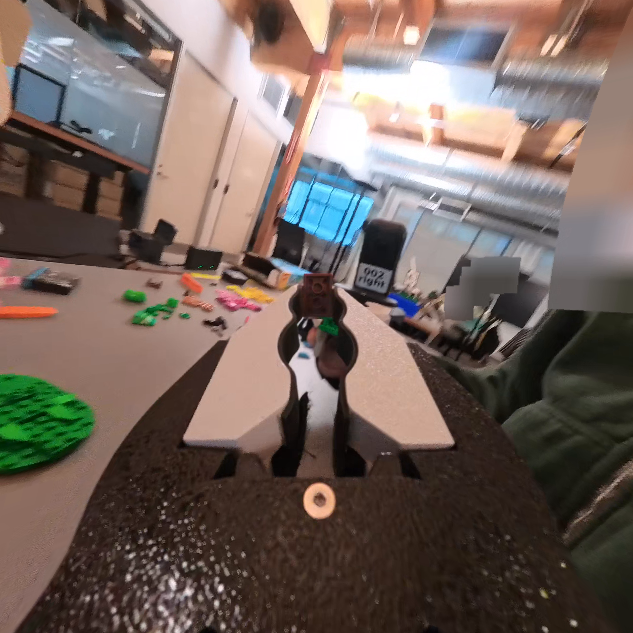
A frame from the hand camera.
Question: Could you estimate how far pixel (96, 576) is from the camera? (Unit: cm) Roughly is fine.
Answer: 4 centimeters from the camera.

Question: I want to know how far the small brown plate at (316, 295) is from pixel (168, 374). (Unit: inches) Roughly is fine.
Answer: It comes to 8 inches.

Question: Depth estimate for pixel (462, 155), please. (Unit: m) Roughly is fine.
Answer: Somewhere near 4.33 meters.

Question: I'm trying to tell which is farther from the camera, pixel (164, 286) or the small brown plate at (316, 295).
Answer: Farther: pixel (164, 286)

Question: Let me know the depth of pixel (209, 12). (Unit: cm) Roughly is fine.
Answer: Pixel (209, 12) sits about 329 centimeters away.

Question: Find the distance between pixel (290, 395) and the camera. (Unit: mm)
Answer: That's 75 millimeters.

